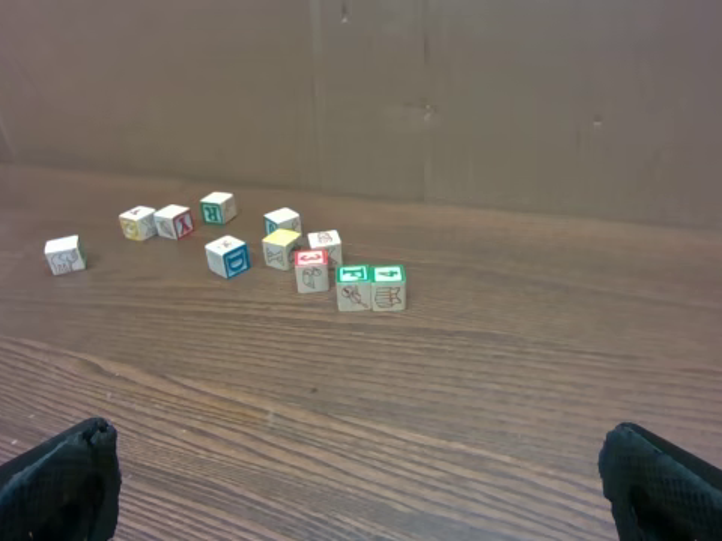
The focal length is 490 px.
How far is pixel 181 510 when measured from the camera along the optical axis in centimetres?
27.9

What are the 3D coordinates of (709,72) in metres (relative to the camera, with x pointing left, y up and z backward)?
(-0.343, 0.195, -0.467)

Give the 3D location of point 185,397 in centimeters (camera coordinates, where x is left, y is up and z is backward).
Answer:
(12.7, -9.2, -35.6)

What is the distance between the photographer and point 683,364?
13.96 inches

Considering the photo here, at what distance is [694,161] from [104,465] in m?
0.602

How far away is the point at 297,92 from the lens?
633mm

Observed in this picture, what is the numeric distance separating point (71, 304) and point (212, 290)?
5.29 inches

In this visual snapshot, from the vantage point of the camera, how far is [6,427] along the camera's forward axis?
340 mm

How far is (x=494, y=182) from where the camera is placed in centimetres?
59.7

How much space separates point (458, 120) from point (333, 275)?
0.252 meters

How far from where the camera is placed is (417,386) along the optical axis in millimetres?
352

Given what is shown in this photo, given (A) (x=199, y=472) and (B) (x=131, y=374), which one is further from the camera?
(B) (x=131, y=374)

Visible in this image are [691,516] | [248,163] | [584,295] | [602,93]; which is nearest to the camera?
[691,516]

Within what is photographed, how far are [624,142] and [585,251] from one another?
5.26 inches

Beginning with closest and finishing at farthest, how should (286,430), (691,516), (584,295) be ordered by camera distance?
(691,516) → (286,430) → (584,295)

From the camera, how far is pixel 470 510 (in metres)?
0.268

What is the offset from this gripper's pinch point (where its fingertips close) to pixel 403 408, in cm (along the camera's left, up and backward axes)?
(-2.8, -6.0, -24.0)

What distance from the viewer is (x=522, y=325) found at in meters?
0.407

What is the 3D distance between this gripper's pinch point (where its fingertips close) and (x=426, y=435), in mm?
235

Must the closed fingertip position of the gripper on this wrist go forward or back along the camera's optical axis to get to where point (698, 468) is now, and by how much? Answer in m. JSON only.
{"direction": "back", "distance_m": 0.021}

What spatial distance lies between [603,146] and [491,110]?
0.430 feet

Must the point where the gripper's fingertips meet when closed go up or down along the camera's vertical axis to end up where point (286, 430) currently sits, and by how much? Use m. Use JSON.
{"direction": "down", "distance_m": 0.072}

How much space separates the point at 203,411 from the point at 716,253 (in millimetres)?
510

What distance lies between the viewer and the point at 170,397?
35.7 cm

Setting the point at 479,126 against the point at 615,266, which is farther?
the point at 479,126

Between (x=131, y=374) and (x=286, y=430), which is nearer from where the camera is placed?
(x=286, y=430)

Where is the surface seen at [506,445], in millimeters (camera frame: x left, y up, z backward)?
(-91, -110, -303)
